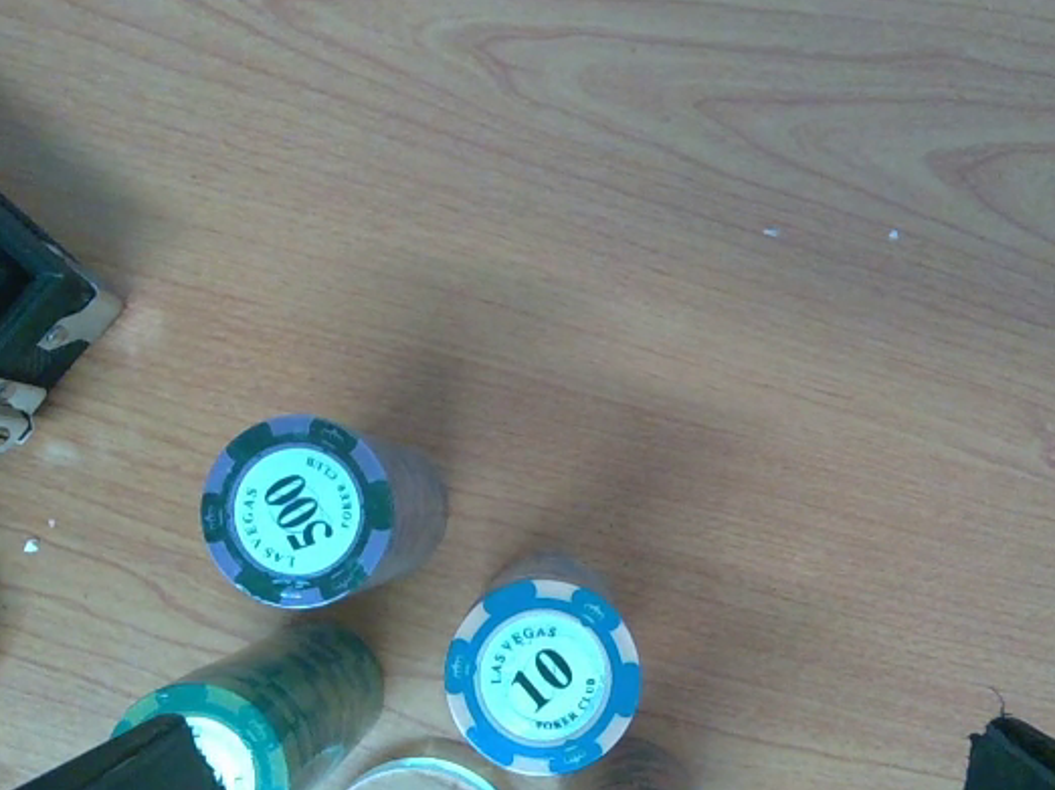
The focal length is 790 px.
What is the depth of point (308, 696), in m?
0.182
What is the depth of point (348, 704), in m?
0.201
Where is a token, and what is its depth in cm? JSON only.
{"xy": [320, 510], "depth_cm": 16.2}
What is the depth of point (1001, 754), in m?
0.083
